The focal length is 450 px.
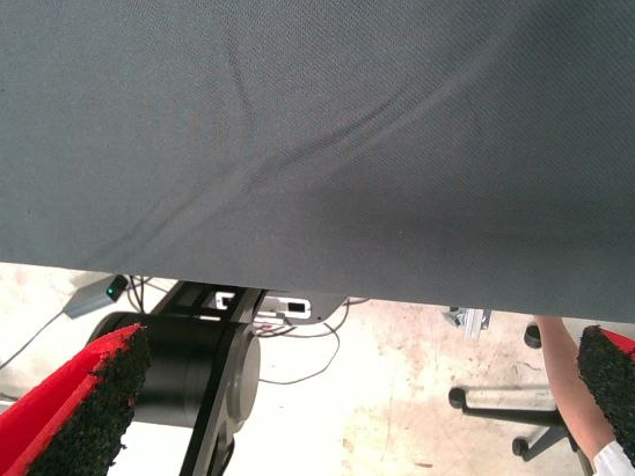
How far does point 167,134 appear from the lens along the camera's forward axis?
0.530 ft

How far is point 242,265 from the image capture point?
194 mm

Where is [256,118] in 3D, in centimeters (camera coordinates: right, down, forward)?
(-2.1, -4.1, 15.4)

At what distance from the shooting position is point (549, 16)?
126 millimetres

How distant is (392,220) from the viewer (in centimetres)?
17.3

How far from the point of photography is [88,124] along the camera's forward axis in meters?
0.163

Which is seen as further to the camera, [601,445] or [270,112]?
[601,445]

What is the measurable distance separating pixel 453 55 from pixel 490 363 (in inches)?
58.55

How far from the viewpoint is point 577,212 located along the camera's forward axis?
0.530 ft

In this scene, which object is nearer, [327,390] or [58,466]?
[58,466]

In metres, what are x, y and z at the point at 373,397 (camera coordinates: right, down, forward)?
(0.204, 0.581, 1.617)

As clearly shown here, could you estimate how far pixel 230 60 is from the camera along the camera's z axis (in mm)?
144

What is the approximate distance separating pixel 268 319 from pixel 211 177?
863 millimetres

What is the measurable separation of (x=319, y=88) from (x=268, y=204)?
0.163 ft

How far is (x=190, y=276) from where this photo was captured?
7.90 inches

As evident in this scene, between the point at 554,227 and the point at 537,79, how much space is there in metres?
0.058

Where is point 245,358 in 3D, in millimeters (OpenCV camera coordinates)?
(-80, 133, 496)

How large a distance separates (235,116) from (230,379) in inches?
14.57

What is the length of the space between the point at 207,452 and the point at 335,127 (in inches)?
14.27

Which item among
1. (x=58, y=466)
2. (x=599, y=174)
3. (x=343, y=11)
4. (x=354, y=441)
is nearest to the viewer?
(x=58, y=466)

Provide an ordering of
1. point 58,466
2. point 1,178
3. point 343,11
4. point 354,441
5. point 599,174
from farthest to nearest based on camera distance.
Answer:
1. point 354,441
2. point 1,178
3. point 599,174
4. point 343,11
5. point 58,466

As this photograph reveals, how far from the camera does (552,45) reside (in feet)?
0.427

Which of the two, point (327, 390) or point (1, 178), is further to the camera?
point (327, 390)
